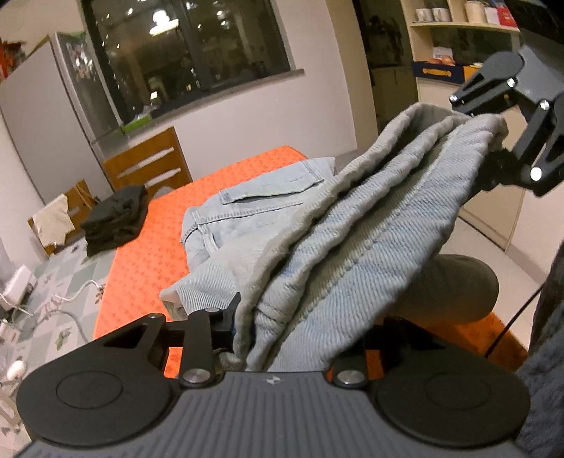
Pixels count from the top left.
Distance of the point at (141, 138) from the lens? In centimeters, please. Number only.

163.5

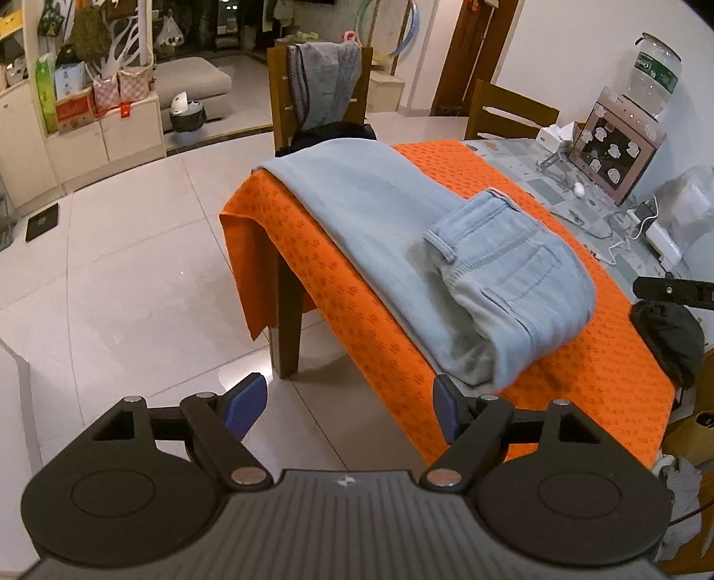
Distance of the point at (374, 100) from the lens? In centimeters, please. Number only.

258.4

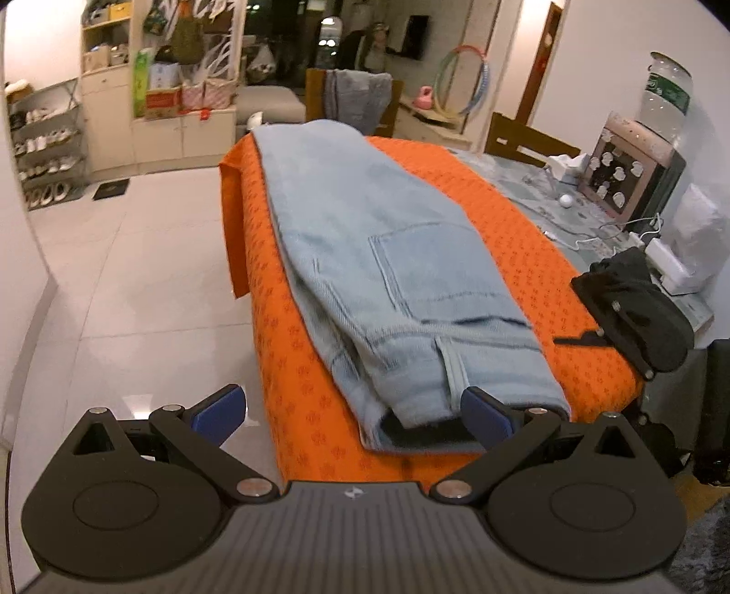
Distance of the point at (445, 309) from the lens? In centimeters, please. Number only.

30.1

